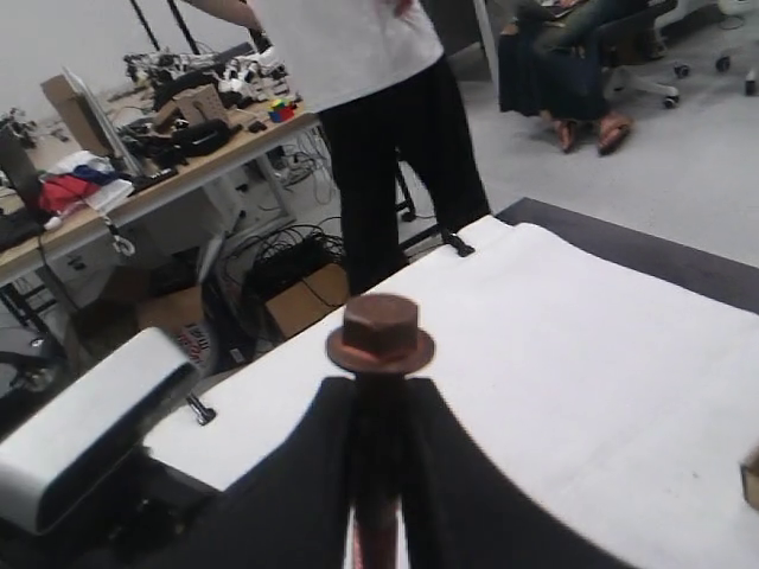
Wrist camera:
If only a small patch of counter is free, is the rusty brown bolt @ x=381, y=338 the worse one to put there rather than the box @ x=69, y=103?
no
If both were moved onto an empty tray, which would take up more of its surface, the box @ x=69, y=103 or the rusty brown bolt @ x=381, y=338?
the box
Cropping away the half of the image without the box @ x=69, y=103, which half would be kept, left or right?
left
